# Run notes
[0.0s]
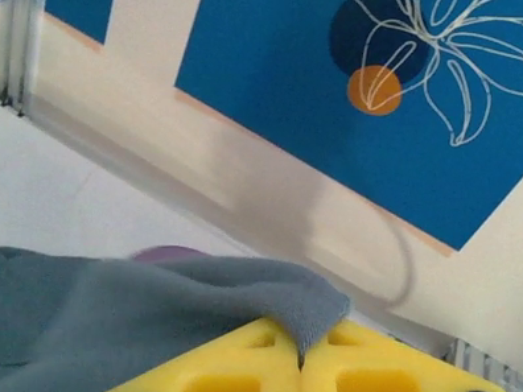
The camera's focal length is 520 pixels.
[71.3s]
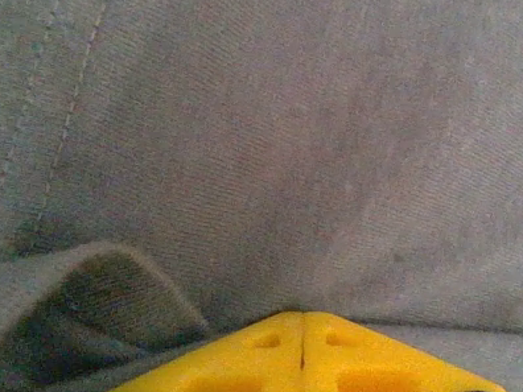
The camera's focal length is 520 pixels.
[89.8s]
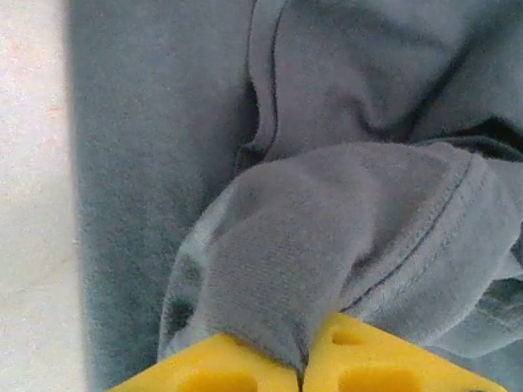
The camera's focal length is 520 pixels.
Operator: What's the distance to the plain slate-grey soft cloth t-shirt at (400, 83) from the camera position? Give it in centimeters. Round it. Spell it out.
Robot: twenty-three centimetres
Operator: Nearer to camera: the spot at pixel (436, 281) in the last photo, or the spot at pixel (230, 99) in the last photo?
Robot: the spot at pixel (436, 281) in the last photo
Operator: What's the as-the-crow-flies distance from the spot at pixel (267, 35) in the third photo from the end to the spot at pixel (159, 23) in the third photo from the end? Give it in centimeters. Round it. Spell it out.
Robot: fourteen centimetres
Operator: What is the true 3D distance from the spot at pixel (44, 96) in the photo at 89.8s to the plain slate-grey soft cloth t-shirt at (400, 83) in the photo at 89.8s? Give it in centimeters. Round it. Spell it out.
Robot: fifteen centimetres
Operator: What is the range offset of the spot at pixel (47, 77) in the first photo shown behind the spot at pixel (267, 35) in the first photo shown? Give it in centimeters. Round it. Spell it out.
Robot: sixteen centimetres
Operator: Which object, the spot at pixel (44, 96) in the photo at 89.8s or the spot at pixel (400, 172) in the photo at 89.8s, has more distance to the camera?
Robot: the spot at pixel (44, 96) in the photo at 89.8s
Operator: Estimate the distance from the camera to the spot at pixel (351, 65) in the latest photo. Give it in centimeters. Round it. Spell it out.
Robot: twenty-two centimetres
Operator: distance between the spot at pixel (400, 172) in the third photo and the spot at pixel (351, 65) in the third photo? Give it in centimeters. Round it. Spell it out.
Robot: eleven centimetres
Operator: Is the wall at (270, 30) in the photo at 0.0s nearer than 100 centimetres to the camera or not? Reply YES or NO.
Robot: YES
